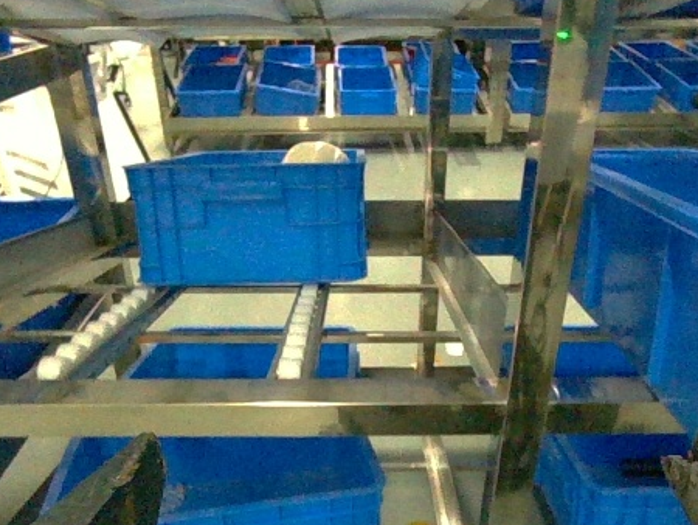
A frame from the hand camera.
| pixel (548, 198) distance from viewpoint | 0.461 metres |
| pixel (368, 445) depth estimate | 0.895 metres |
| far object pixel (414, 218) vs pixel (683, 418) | Pixel (414, 218) |
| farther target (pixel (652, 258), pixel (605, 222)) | Pixel (605, 222) |
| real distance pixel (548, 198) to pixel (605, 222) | 0.215 metres |
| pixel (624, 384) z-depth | 0.571 metres |
